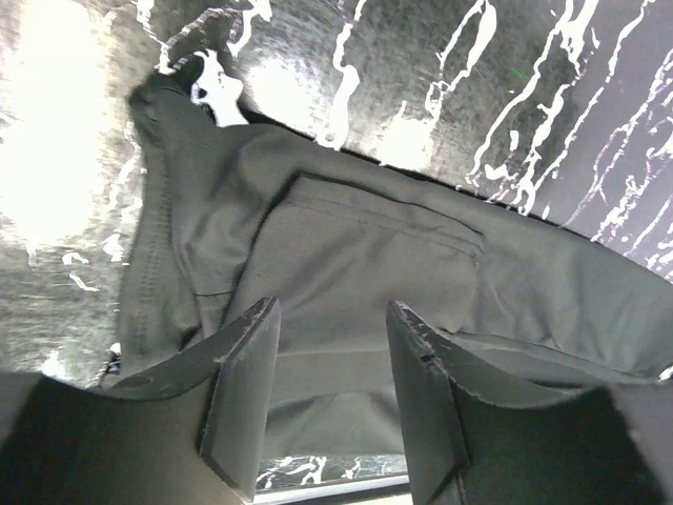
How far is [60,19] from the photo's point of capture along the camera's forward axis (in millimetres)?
140

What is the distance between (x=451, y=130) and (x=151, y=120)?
0.145 metres

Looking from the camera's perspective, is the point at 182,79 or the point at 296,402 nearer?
the point at 182,79

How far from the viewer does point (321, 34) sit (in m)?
0.170

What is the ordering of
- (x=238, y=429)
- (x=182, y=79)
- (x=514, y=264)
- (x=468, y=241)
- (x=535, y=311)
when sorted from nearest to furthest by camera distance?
1. (x=238, y=429)
2. (x=182, y=79)
3. (x=468, y=241)
4. (x=514, y=264)
5. (x=535, y=311)

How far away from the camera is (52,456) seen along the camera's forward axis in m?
0.037

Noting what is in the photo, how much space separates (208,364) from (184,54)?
128 mm

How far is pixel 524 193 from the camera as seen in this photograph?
0.850 feet

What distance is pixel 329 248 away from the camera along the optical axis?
217mm

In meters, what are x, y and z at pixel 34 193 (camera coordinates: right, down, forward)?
(-0.124, -0.026, 0.166)

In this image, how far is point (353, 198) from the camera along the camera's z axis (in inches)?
8.41

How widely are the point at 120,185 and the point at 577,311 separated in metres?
0.362

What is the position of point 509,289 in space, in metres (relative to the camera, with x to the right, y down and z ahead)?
(0.129, 0.025, 0.307)

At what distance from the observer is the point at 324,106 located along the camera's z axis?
187mm

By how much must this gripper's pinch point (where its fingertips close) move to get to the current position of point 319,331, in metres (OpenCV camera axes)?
(-0.009, 0.024, 0.086)

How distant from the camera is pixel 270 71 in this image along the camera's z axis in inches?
6.74

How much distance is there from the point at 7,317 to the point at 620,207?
387mm

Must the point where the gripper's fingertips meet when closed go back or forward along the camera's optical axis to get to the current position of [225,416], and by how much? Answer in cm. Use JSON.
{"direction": "back", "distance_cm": 6.9}

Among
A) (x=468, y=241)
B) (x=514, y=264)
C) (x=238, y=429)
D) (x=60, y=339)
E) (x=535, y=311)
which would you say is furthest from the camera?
(x=535, y=311)

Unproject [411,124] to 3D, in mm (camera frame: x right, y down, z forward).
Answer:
(37, -66, 207)

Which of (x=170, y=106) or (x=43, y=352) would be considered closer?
(x=170, y=106)

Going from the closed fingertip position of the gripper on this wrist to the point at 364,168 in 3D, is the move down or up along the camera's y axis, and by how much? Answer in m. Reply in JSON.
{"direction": "up", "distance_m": 0.064}

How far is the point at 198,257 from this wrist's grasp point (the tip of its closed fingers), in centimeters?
9.0

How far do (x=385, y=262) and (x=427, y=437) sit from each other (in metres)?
0.154

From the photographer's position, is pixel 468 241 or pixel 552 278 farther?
pixel 552 278

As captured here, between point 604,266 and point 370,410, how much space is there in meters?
0.224

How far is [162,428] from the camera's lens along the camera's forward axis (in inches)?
2.02
